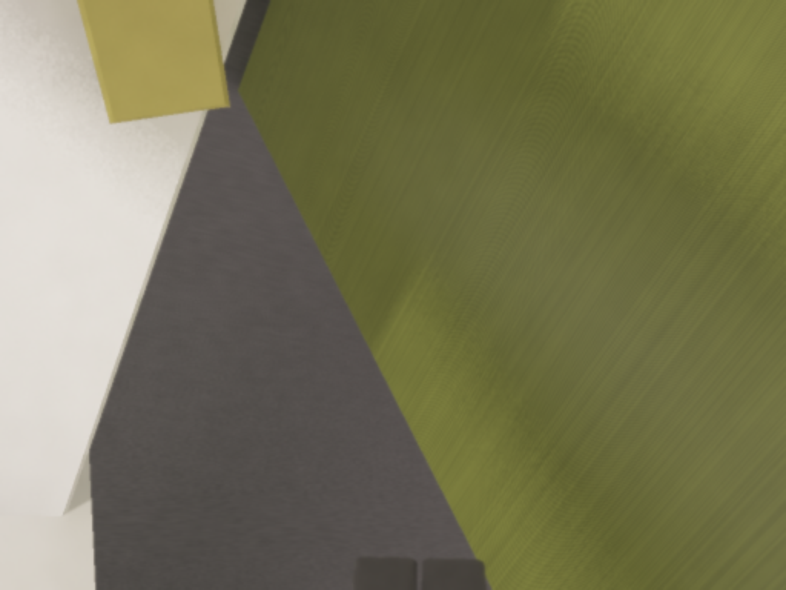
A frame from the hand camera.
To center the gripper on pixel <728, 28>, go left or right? right
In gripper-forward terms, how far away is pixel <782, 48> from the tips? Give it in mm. 268 millimeters
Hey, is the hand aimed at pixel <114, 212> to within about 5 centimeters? no
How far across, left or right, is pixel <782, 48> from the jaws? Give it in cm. right by 15.8 centimeters
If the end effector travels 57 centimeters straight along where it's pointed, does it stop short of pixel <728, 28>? no
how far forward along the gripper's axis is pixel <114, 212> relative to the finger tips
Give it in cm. 14.5 centimeters
